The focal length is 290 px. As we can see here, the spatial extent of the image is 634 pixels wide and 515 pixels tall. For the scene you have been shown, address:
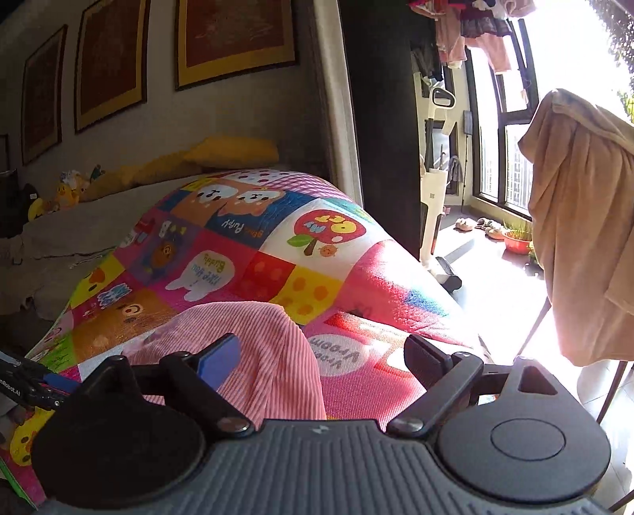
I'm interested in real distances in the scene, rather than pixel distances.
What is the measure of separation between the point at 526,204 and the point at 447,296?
267.3 centimetres

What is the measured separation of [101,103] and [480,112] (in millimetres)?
3779

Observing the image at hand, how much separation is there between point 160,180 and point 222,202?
0.843m

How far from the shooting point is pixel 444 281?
1619 mm

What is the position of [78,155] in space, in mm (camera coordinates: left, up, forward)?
(1643, 756, 1389)

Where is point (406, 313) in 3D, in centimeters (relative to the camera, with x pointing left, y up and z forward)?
(-11.3, -6.1, 37.6)

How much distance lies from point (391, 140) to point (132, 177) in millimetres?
1295

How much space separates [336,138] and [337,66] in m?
0.271

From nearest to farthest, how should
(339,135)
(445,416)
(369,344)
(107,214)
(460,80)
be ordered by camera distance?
(445,416)
(369,344)
(339,135)
(107,214)
(460,80)

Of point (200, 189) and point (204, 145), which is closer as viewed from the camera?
point (200, 189)

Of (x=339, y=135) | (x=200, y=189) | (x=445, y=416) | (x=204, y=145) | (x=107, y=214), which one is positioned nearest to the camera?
(x=445, y=416)

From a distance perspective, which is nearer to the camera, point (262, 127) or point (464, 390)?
point (464, 390)

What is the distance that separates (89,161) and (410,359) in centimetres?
213.3

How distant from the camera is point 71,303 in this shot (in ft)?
1.946

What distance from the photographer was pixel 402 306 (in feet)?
1.264

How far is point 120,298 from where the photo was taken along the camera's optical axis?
56.5cm

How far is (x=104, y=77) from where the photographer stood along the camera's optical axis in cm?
121.4

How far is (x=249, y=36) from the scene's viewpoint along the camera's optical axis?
115.6 cm

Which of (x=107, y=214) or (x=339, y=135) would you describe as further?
(x=107, y=214)

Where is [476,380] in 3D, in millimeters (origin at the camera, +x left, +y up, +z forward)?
(-47, -35, 76)

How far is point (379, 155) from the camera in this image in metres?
1.064

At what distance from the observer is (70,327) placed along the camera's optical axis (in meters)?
0.482

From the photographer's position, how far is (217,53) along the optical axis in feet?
3.914
